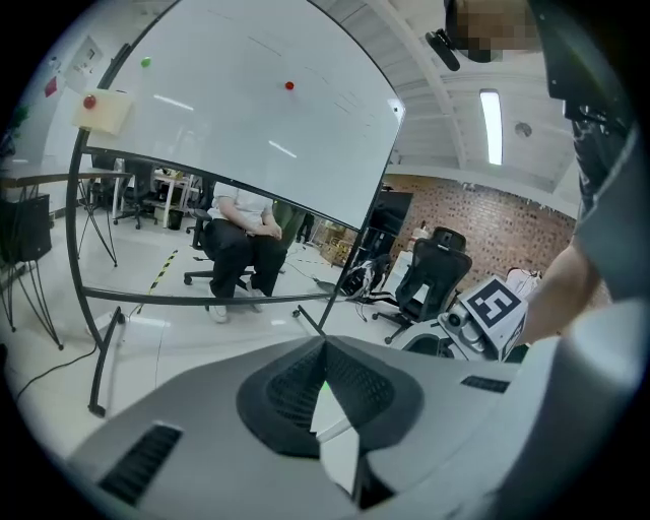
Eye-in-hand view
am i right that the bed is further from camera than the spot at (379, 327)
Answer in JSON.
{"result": null}
Point to a seated person. Answer in JSON.
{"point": [244, 230]}
Give me the depth of the spot at (403, 179). In meters, please. Answer in JSON.
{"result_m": 3.58}
